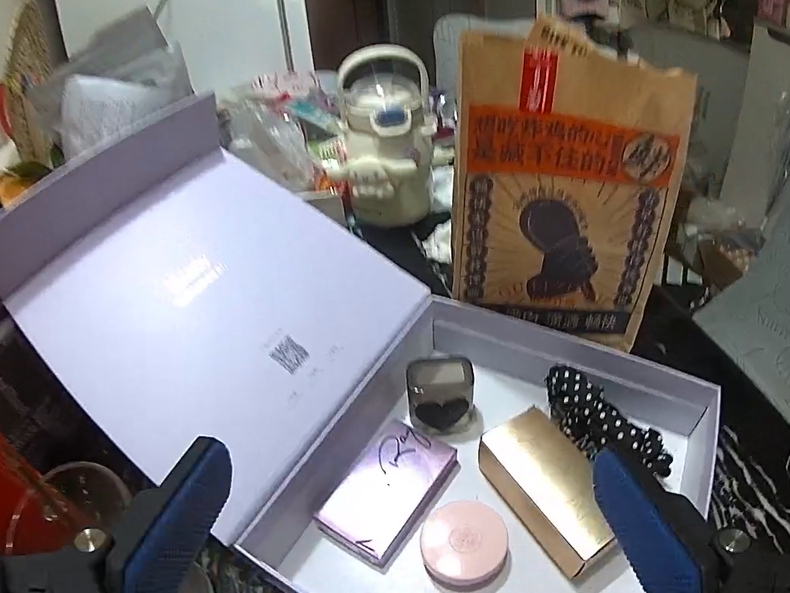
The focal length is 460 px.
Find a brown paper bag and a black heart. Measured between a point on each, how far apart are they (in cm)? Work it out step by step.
Brown paper bag: pixel (568, 194), depth ≈ 27.8 cm
Black heart: pixel (438, 397), depth ≈ 29.3 cm
Offset in the image plane ≈ 15.5 cm
Depth offset = 29.3 − 27.8 = 1.5 cm
Straight-line distance = √(offset in the image plane² + depth offset²) = √(15.5² + 1.5²) = 15.6 cm
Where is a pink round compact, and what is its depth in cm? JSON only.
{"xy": [465, 543], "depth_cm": 23.1}
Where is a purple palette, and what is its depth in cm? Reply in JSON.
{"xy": [388, 498], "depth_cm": 26.3}
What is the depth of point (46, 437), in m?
0.26
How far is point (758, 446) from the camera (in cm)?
27.3
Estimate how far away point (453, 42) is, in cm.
74.9
